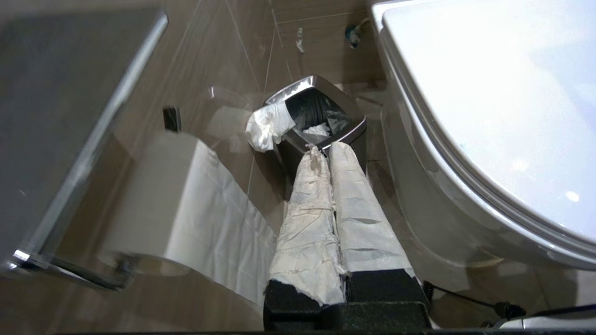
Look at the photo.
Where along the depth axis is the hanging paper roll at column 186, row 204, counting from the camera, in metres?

Maybe 0.239 metres.

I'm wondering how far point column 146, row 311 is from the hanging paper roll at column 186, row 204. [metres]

approx 0.167 metres

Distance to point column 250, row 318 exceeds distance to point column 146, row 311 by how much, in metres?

Point column 250, row 318 sits 0.284 metres further back.

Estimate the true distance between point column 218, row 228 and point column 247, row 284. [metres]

About 0.089 metres apart.

